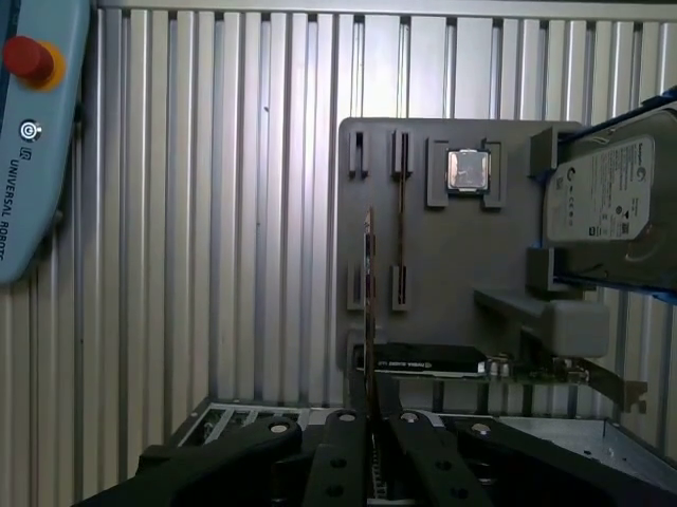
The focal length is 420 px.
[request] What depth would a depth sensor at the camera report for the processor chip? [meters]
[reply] 0.336
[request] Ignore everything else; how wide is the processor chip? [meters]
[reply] 0.034
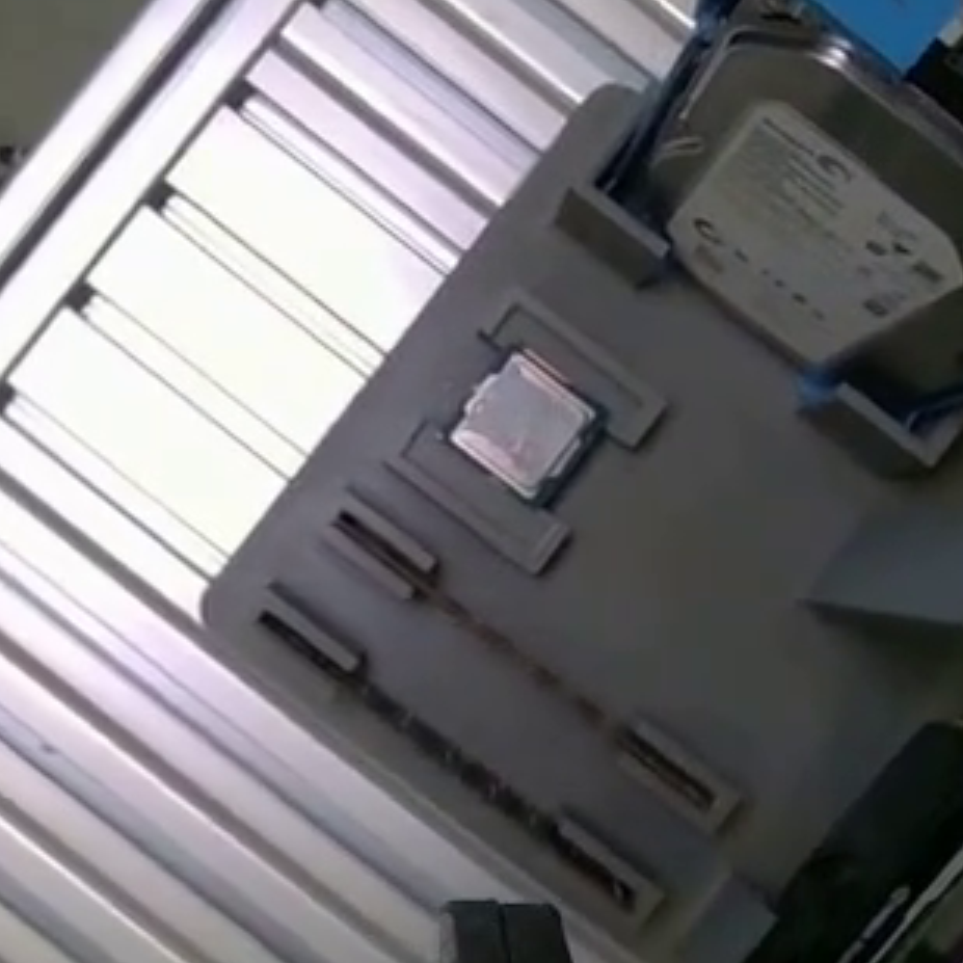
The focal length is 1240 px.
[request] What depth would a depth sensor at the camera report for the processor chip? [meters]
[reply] 0.358
